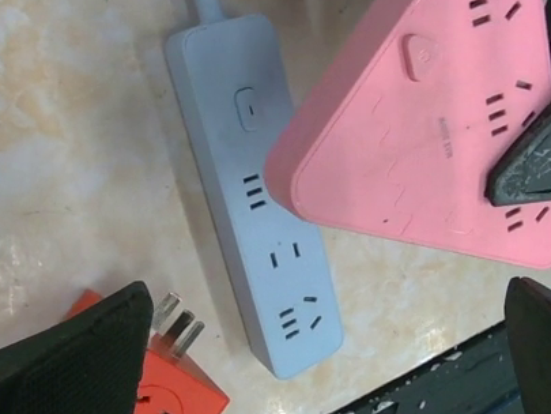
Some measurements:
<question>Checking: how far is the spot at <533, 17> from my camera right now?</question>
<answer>8 inches</answer>
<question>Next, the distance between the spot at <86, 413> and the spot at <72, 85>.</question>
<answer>7 inches</answer>
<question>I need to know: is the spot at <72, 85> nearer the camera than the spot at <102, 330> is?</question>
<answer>No</answer>
